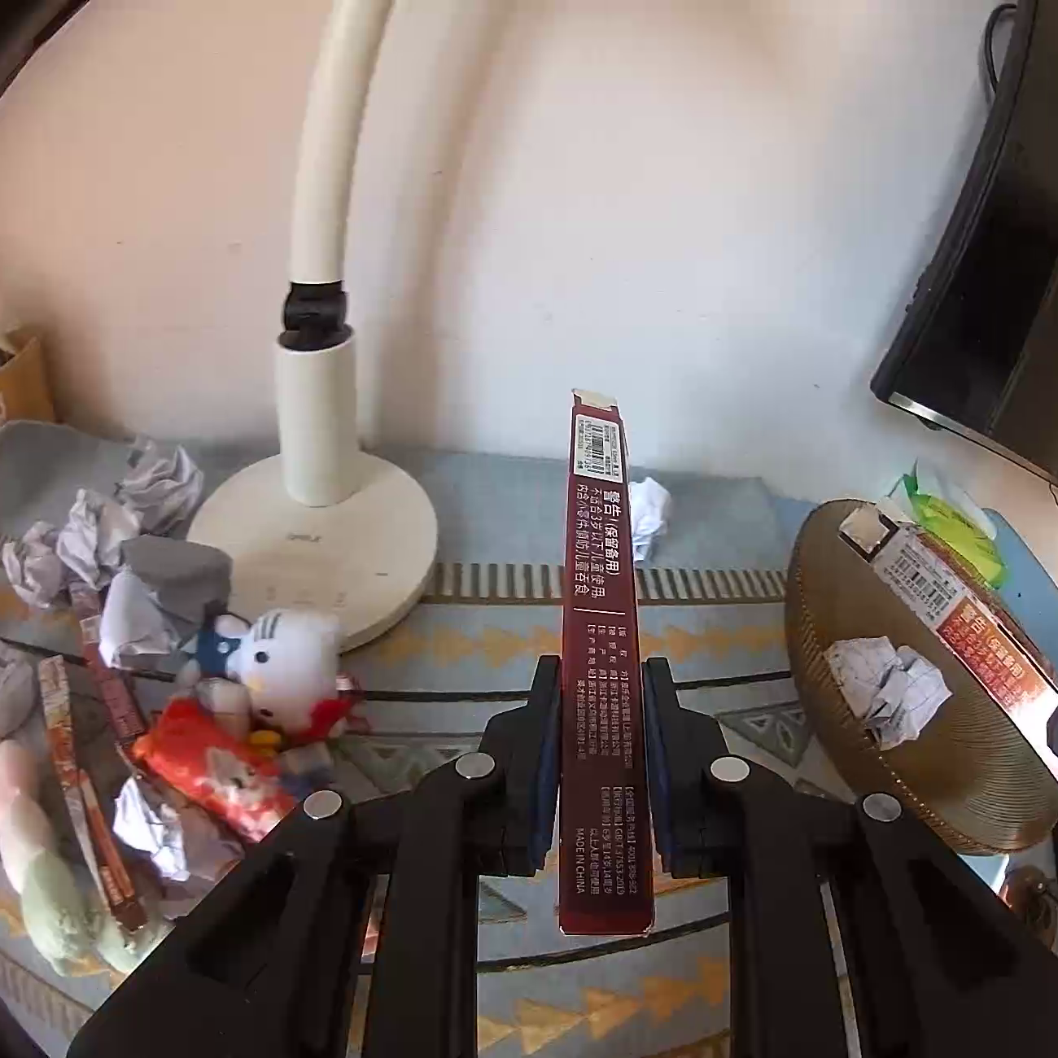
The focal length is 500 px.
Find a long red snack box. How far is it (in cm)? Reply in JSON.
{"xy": [607, 894], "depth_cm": 8.1}
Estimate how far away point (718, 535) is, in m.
0.364
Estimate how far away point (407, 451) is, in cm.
32.9
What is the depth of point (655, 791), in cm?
8.8
